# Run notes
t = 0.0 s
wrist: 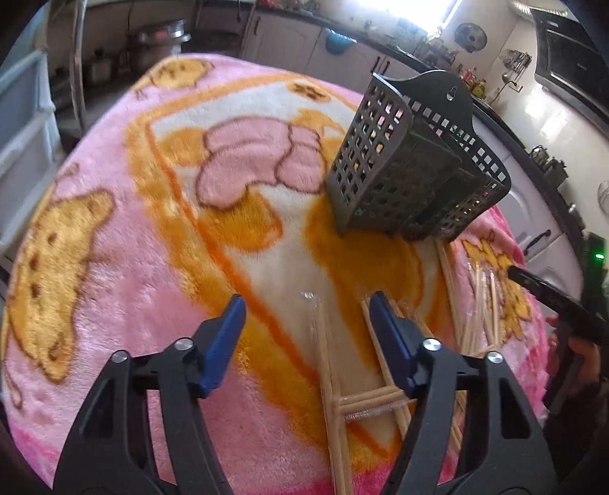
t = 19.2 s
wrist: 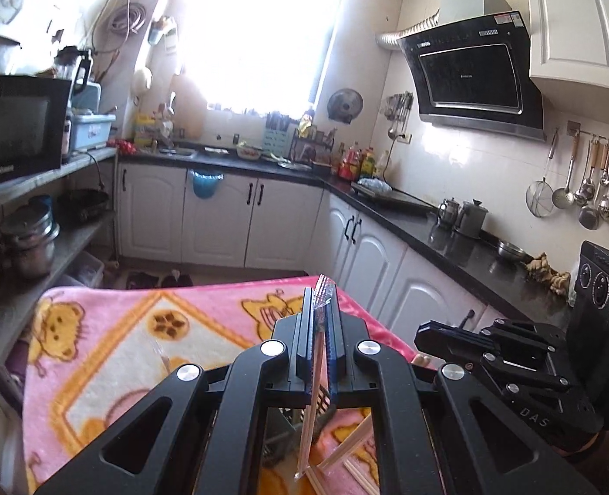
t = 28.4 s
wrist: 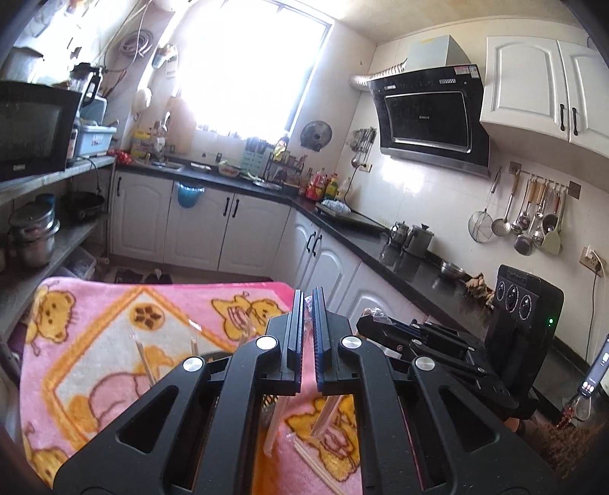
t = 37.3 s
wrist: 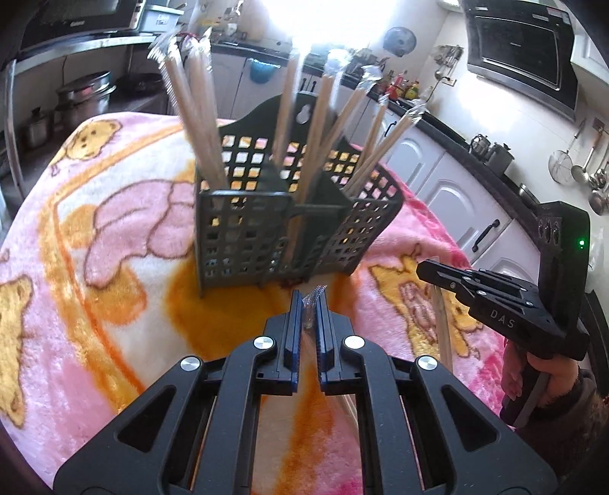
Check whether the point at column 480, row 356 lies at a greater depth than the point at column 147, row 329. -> Yes.
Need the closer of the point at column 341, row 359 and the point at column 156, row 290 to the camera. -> The point at column 341, row 359 is closer.
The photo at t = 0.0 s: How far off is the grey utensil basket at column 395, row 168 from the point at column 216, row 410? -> Roughly 0.191 m.
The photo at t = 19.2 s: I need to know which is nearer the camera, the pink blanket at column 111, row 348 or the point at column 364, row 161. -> Should be the pink blanket at column 111, row 348.
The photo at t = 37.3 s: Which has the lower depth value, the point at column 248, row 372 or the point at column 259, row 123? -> Should be the point at column 248, row 372.
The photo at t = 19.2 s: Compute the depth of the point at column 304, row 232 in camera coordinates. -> About 1.708 m from the camera.
